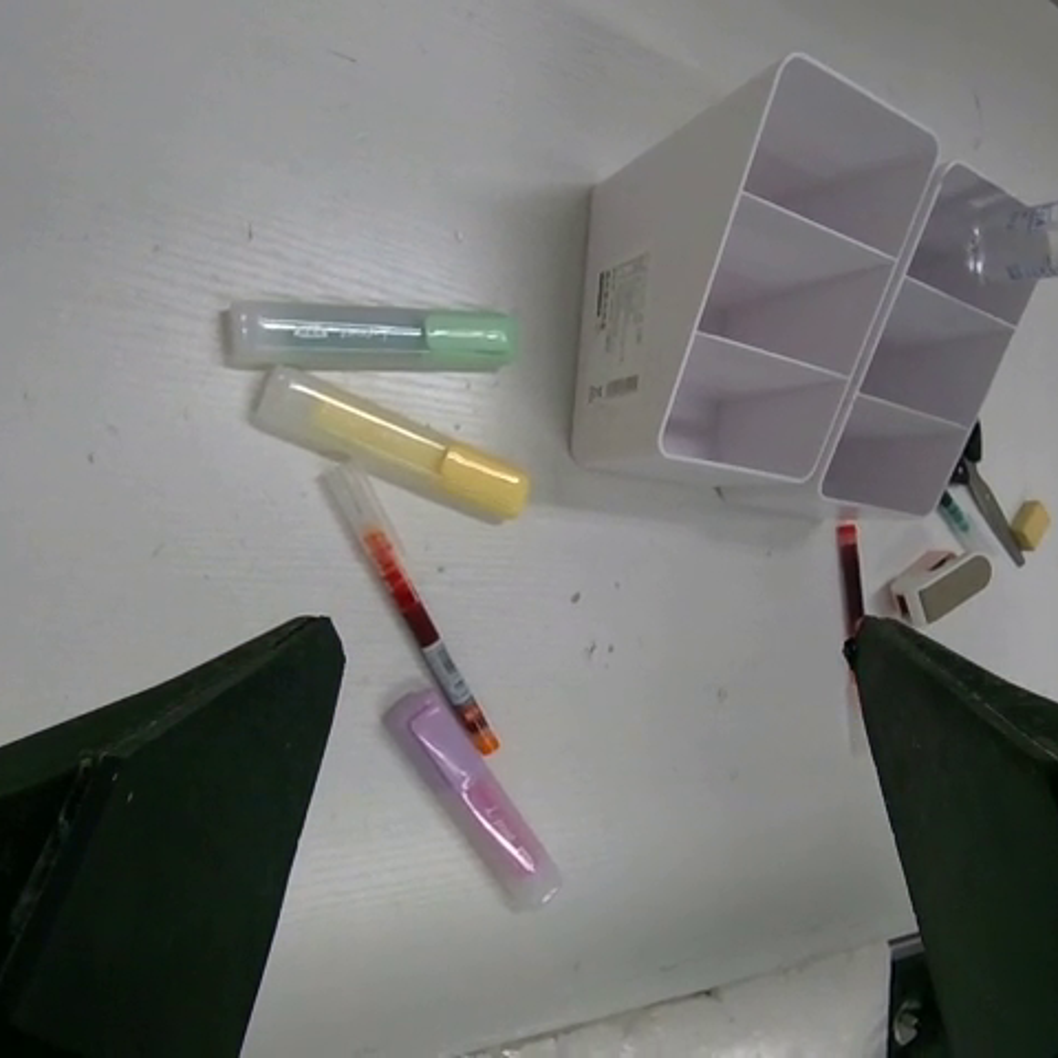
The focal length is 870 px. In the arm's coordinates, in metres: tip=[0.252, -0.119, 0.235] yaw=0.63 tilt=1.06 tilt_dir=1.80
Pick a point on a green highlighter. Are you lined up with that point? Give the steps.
Green highlighter: pixel (274, 331)
Where the gripper would land if lowered vertically: (282, 606)
Error right in the image ~ -0.008 m
Error up in the image ~ 0.104 m
Image right, in the arm's axes = (cos(yaw), sin(yaw)) = (cos(0.63), sin(0.63)) = (0.808, 0.589)
Image up, in the arm's axes = (-sin(yaw), cos(yaw)) = (-0.589, 0.808)
Move = error right * image right + error up * image up = -0.008 * (0.808, 0.589) + 0.104 * (-0.589, 0.808) = (-0.068, 0.079) m
New position = tip + move = (0.252, -0.119) + (-0.068, 0.079) = (0.184, -0.040) m
Distance to move = sqrt((-0.068)**2 + 0.079**2) = 0.104 m
Lined up (within 0.02 m)? 0.104 >= 0.02, so no
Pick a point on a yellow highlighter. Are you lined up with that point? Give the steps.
Yellow highlighter: pixel (303, 408)
Where the gripper would land if lowered vertically: (282, 606)
Error right in the image ~ 0.004 m
Error up in the image ~ 0.076 m
Image right, in the arm's axes = (cos(yaw), sin(yaw)) = (cos(0.63), sin(0.63)) = (0.808, 0.589)
Image up, in the arm's axes = (-sin(yaw), cos(yaw)) = (-0.589, 0.808)
Move = error right * image right + error up * image up = 0.004 * (0.808, 0.589) + 0.076 * (-0.589, 0.808) = (-0.042, 0.064) m
New position = tip + move = (0.252, -0.119) + (-0.042, 0.064) = (0.210, -0.055) m
Distance to move = sqrt((-0.042)**2 + 0.064**2) = 0.077 m
Lined up (within 0.02 m)? 0.077 >= 0.02, so no
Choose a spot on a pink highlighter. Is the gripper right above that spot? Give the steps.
Pink highlighter: pixel (439, 750)
Where the gripper would land if lowered vertically: (282, 606)
Error right in the image ~ 0.062 m
Error up in the image ~ -0.061 m
Image right, in the arm's axes = (cos(yaw), sin(yaw)) = (cos(0.63), sin(0.63)) = (0.808, 0.589)
Image up, in the arm's axes = (-sin(yaw), cos(yaw)) = (-0.589, 0.808)
Move = error right * image right + error up * image up = 0.062 * (0.808, 0.589) + (-0.061) * (-0.589, 0.808) = (0.086, -0.013) m
New position = tip + move = (0.252, -0.119) + (0.086, -0.013) = (0.338, -0.132) m
Distance to move = sqrt(0.086**2 + (-0.013)**2) = 0.087 m
Lined up (within 0.02 m)? 0.087 >= 0.02, so no
